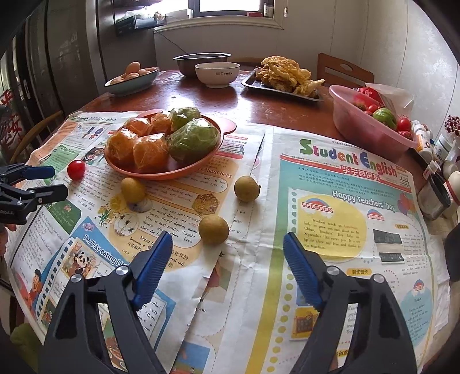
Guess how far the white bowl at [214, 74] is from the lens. Approximately 341mm.
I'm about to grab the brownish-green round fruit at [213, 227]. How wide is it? Approximately 22mm.
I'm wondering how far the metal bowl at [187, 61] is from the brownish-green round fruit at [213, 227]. Approximately 498mm.
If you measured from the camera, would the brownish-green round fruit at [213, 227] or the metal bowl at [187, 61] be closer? The brownish-green round fruit.
